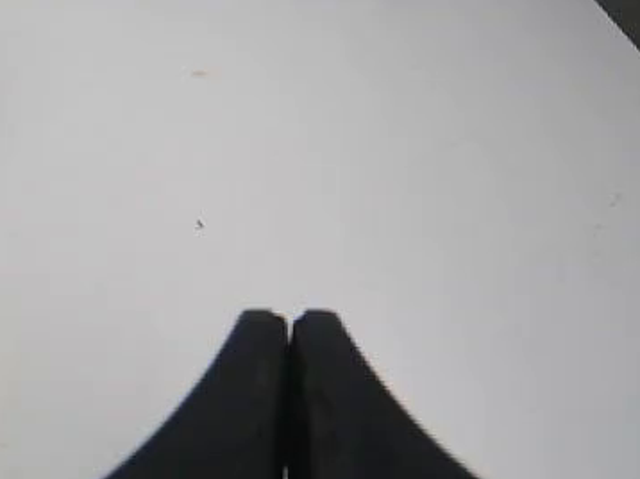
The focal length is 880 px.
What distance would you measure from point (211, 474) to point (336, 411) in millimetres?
17

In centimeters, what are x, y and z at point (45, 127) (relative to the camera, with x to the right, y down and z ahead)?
(-15.7, -6.4, 49.3)

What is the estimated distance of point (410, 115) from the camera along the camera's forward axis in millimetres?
528

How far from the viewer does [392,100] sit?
54.1 centimetres

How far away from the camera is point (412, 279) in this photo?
0.407 m

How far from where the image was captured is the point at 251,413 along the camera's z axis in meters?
0.088

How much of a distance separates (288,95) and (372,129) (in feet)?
0.204

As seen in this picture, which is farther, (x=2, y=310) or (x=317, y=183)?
(x=317, y=183)

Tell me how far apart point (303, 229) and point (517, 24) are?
301mm

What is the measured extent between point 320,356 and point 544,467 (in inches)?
9.87

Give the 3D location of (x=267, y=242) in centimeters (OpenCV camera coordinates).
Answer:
(-2.5, 0.1, 42.2)

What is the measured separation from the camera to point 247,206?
0.444 m

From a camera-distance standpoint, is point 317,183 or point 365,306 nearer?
point 365,306

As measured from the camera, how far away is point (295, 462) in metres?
0.104

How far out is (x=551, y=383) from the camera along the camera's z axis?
1.189 ft

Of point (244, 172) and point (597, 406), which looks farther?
point (244, 172)

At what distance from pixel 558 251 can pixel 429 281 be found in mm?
70

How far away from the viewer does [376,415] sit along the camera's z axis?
8.9 cm

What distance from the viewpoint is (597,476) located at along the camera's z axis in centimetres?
32.9

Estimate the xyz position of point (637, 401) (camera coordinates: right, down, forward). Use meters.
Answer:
(0.123, 0.062, 0.359)

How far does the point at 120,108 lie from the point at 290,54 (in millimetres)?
129

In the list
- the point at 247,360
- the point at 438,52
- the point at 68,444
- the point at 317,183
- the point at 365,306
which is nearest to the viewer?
the point at 247,360

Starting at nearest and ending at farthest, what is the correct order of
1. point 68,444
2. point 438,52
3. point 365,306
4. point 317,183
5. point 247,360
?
1. point 247,360
2. point 68,444
3. point 365,306
4. point 317,183
5. point 438,52
